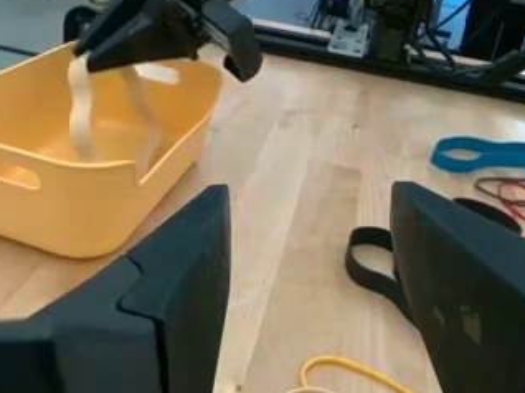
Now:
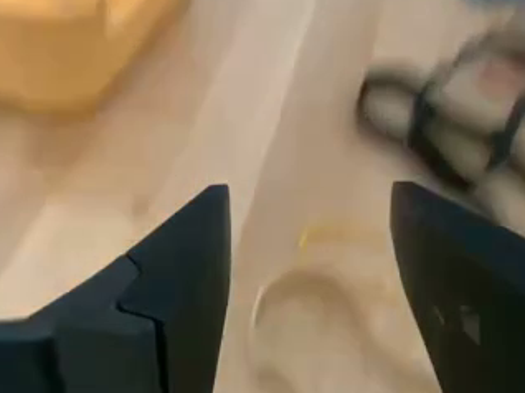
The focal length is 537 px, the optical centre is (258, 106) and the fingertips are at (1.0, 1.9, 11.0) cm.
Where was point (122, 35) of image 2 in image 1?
[148, 188]
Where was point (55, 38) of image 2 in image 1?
[98, 185]
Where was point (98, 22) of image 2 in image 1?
[134, 172]
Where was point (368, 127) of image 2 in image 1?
[357, 280]
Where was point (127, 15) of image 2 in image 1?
[155, 170]
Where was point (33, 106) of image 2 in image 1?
[65, 249]
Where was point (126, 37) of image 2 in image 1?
[153, 188]
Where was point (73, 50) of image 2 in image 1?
[110, 196]
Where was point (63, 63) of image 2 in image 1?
[100, 208]
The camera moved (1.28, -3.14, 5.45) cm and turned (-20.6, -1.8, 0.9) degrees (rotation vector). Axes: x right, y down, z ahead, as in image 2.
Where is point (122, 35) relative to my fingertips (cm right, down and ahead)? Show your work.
Same point in image 1: (148, 188)
Lens distortion: small
With the camera's turn undone = (148, 188) rotated by (20.6, 1.8, -0.9) degrees = (164, -6)
Parallax in x = 164 − 122 = 42 px
Pixels from centre = 164 − 258 = -94 px
Depth = (focal length × move right − pixels from centre × move ahead) / parallax = (537 × 1.28 − (-94) × 5.45) / 42 = (687.36 − (-512.3)) / 42 = 1199.66 / 42 = 28.6 cm
Right of the camera = (x − centre x) × depth / focal length = (122 − 258) × 28.6 / 537 = -7.2 cm
Down from the camera = (y − centre y) × depth / focal length = (35 − 106) × 28.6 / 537 = -3.8 cm
Offset = (right, down, depth) − fingertips = (-7.2, -3.8, 28.6) − (1.0, 1.9, 11.0) = (-8.2, -5.7, 17.6) cm
Would closing now pinch that exact spot? no
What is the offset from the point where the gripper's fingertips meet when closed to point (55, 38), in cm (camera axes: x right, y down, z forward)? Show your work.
Same point in image 1: (98, 185)
Lens distortion: small
With the camera's turn undone = (98, 185) rotated by (20.6, 1.8, -0.9) degrees = (114, -8)
Parallax in x = 114 − 55 = 59 px
Pixels from centre = 114 − 258 = -144 px
Depth = (focal length × move right − pixels from centre × move ahead) / parallax = (537 × 1.28 − (-144) × 5.45) / 59 = (687.36 − (-784.8)) / 59 = 1472.16 / 59 = 25.0 cm
Right of the camera = (x − centre x) × depth / focal length = (55 − 258) × 25.0 / 537 = -9.5 cm
Down from the camera = (y − centre y) × depth / focal length = (38 − 106) × 25.0 / 537 = -3.2 cm
Offset = (right, down, depth) − fingertips = (-9.5, -3.2, 25.0) − (1.0, 1.9, 11.0) = (-10.5, -5.1, 14.0) cm
Would closing now pinch that exact spot? no
